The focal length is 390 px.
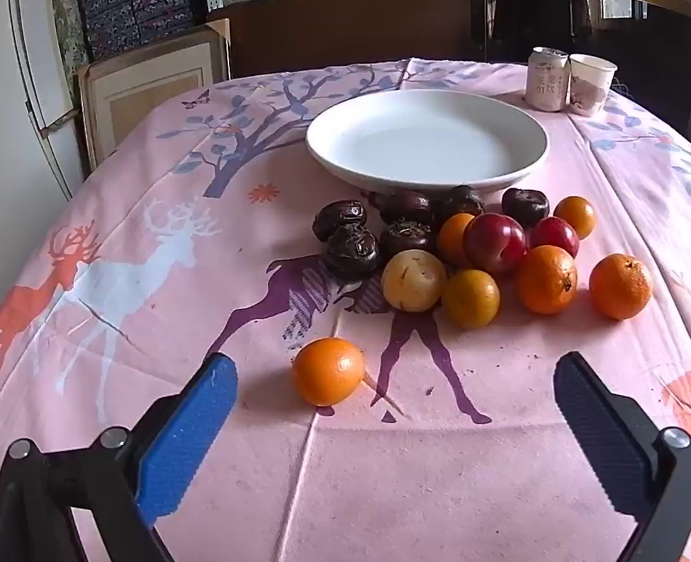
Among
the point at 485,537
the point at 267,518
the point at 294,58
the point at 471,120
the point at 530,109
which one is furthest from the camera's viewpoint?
the point at 294,58

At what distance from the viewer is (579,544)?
126 millimetres

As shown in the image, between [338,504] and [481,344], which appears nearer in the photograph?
[338,504]

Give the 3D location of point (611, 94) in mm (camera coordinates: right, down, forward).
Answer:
(454, -320, 496)

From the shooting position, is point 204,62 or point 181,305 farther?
point 204,62

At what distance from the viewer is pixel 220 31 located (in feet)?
3.39

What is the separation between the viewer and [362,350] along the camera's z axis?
235 millimetres

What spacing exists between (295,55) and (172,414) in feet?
4.30

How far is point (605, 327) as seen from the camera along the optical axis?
0.21 metres

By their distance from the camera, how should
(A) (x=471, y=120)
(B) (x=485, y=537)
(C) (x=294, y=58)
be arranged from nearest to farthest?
(B) (x=485, y=537) → (A) (x=471, y=120) → (C) (x=294, y=58)

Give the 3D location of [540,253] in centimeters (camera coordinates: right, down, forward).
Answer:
(12.0, -1.6, 21.8)

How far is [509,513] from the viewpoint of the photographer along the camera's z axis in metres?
0.15

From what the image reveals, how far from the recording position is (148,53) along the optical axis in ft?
3.48

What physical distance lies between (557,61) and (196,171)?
1.651 feet

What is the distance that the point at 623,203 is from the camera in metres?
0.30

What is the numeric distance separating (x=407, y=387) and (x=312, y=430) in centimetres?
5.8

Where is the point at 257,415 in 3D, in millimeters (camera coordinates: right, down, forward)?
(-52, 77, 210)

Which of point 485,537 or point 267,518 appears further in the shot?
point 267,518

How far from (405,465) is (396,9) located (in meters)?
1.29

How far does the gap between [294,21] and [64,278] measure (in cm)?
113.9

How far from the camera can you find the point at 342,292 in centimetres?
27.3

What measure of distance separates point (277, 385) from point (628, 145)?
1.601 feet

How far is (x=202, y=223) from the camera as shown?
350 millimetres
